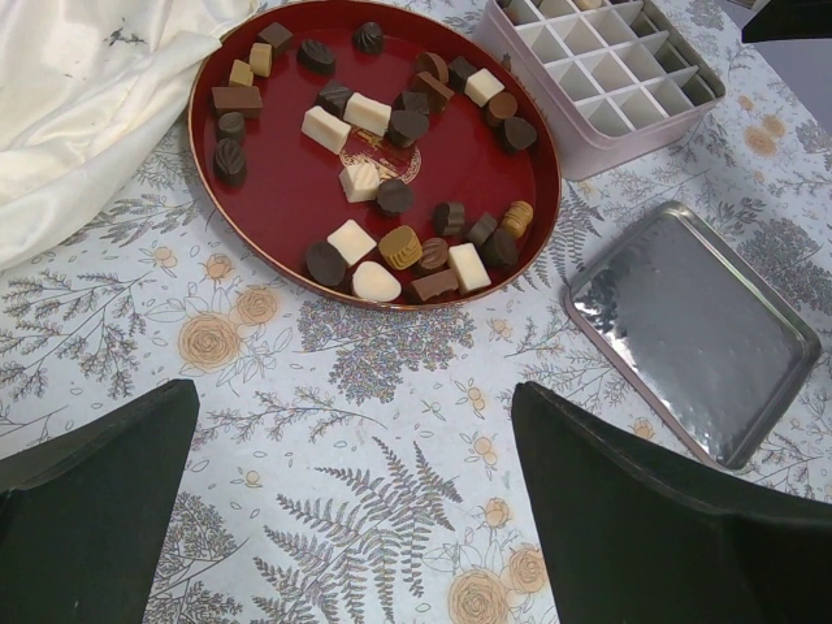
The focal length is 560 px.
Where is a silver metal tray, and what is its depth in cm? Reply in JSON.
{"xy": [675, 308], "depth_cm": 46.9}
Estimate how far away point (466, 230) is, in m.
0.446
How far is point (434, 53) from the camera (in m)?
0.490
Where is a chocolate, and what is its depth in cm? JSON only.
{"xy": [316, 57], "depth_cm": 46.7}
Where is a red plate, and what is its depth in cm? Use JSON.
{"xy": [285, 208], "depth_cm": 41.7}
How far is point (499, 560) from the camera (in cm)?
35.5
